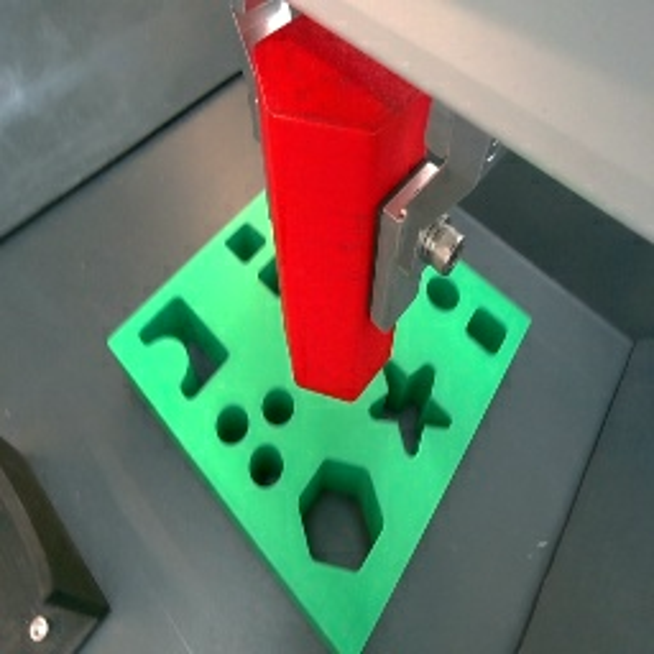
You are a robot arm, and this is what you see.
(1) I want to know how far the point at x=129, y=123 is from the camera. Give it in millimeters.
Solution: approximately 441 millimeters
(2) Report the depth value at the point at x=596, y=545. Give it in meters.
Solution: approximately 0.269 meters
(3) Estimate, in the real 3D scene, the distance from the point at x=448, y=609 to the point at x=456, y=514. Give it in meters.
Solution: approximately 0.049 meters
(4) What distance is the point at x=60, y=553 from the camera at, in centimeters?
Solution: approximately 24.1 centimeters
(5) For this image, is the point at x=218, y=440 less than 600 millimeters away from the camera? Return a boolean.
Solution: true
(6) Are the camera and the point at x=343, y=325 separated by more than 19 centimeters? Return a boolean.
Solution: false
